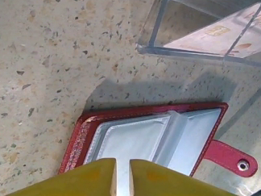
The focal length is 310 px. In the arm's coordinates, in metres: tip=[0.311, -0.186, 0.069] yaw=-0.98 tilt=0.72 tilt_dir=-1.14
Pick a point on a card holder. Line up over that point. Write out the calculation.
Card holder: at (155, 137)
Spot straight below the gripper: (30, 83)
Error right in the image: about 0.070 m
Error up in the image: about -0.073 m
Image right, in the arm's axes = (cos(yaw), sin(yaw)) = (cos(-0.98), sin(-0.98)) = (0.557, -0.830)
Image up, in the arm's axes = (-sin(yaw), cos(yaw)) = (0.830, 0.557)
Move = error right * image right + error up * image up = 0.070 * (0.557, -0.830) + (-0.073) * (0.830, 0.557) = (-0.022, -0.099) m
Target = tip + move = (0.311, -0.186) + (-0.022, -0.099) = (0.289, -0.285) m
Distance to move = sqrt((-0.022)^2 + (-0.099)^2) = 0.101 m
Already lined up (within 0.02 m)? 0.101 >= 0.02, so no
